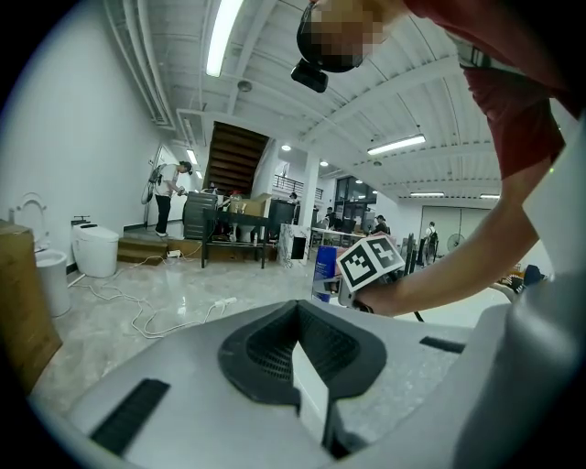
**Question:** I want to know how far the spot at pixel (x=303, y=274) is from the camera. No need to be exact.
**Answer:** Roughly 2.3 m from the viewpoint.

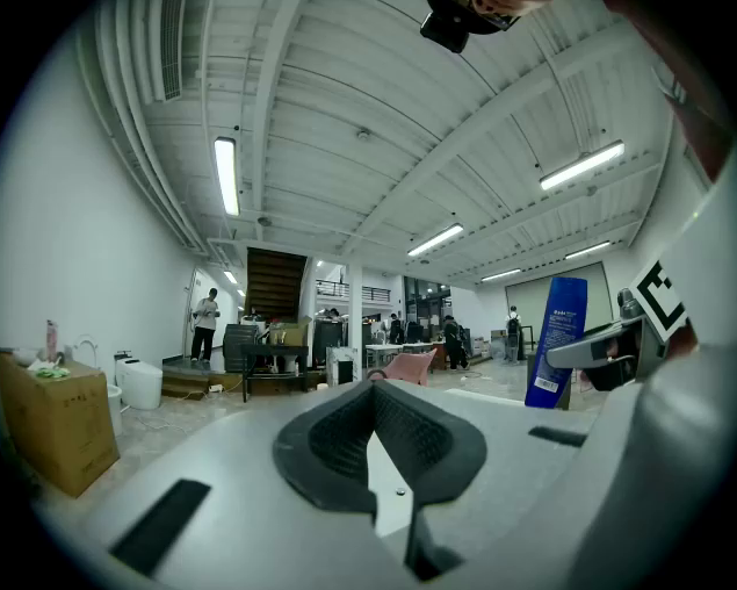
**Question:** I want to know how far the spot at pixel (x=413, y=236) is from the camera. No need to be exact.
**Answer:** Roughly 3.3 m from the viewpoint.

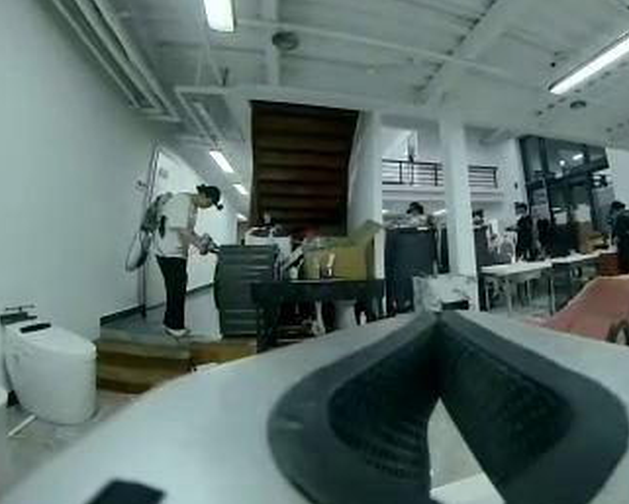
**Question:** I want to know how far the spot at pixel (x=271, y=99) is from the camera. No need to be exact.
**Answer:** Roughly 3.0 m from the viewpoint.

